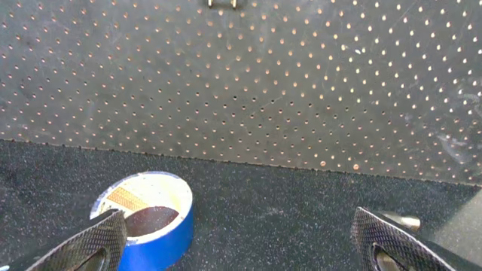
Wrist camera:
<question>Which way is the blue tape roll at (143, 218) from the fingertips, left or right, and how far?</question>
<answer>0.111m left</answer>
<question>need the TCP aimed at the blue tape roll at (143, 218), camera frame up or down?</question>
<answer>Down</answer>
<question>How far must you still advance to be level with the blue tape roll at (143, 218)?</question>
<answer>0.124m</answer>
